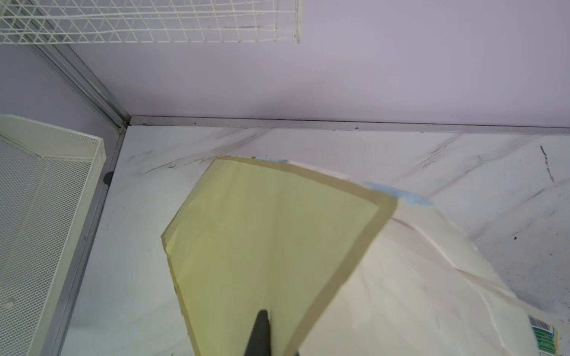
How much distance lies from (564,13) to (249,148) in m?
0.477

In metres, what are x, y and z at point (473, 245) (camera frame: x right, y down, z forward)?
(0.313, 0.106, 0.432)

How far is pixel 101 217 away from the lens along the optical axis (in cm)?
46.2

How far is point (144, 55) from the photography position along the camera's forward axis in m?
0.421

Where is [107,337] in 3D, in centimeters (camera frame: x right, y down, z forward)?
(-28.8, 24.2, 38.7)

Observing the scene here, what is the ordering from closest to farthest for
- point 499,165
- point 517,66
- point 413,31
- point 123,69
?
point 413,31 → point 517,66 → point 123,69 → point 499,165

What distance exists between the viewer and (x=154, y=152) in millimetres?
511

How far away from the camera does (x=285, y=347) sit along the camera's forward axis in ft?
0.237

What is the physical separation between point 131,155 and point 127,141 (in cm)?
3.6

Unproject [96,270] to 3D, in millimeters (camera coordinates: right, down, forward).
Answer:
(-334, 153, 426)

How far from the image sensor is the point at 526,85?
0.441m

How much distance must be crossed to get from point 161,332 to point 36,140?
12.40 inches

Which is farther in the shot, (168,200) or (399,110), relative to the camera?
(399,110)

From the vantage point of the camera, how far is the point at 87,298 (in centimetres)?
40.9

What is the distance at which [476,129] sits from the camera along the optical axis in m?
0.522

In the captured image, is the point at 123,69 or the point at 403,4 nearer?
the point at 403,4

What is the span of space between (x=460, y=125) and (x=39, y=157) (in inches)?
29.25

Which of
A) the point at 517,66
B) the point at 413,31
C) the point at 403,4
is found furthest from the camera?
the point at 517,66

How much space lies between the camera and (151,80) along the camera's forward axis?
468 mm

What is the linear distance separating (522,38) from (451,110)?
14.8 centimetres

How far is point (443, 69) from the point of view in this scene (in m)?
0.418

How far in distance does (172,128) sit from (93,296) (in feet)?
1.071

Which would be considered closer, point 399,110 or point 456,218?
point 456,218
